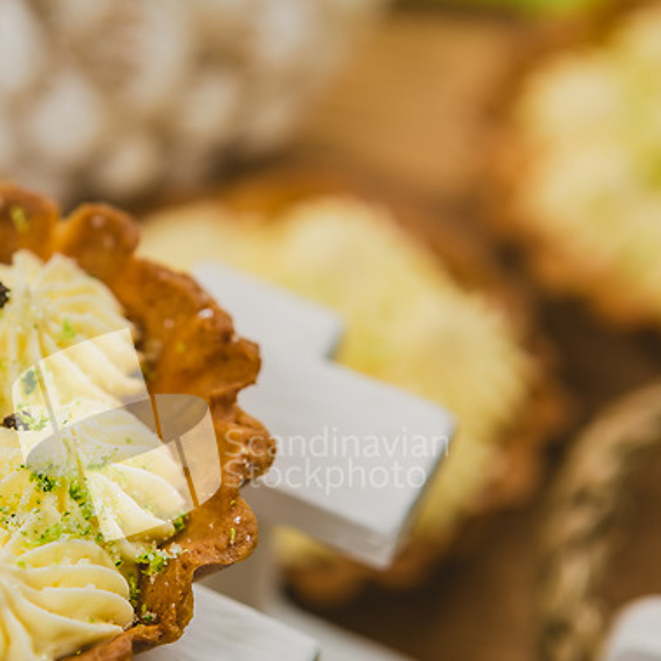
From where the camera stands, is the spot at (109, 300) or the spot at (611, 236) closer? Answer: The spot at (109, 300).
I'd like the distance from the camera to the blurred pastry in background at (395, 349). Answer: ~330mm.
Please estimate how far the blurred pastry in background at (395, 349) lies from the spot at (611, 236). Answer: ~70mm.
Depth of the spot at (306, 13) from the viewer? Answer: ~375mm.
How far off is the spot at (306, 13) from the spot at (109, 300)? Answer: ~180mm.
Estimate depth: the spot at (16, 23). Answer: ~346mm.
